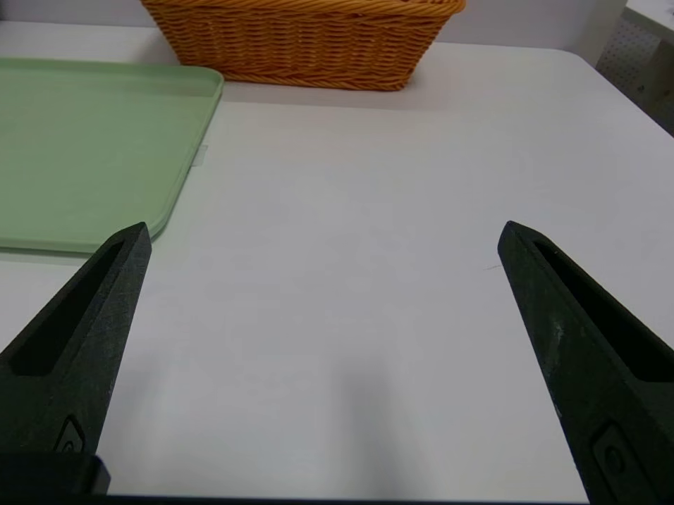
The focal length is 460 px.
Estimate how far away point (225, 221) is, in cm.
29.1
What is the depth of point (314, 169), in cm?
33.8
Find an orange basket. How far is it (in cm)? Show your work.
Position in the image: (350, 44)
Opposite edges: (170, 45), (429, 45)
Apparent size = 429 − 170 = 259 px
True size ≈ 23.6 cm
Distance = focal length × true size / apparent size = 460 × 23.6 / 259 = 41.9 cm
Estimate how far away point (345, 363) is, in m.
0.216
